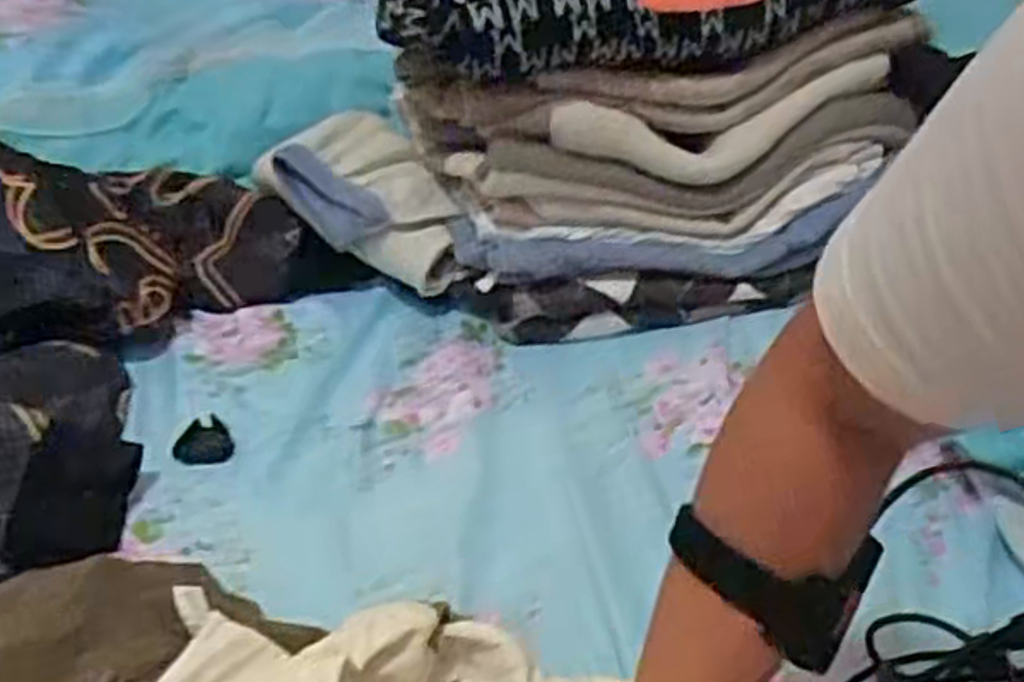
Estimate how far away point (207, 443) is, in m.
0.78
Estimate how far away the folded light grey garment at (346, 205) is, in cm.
92.6
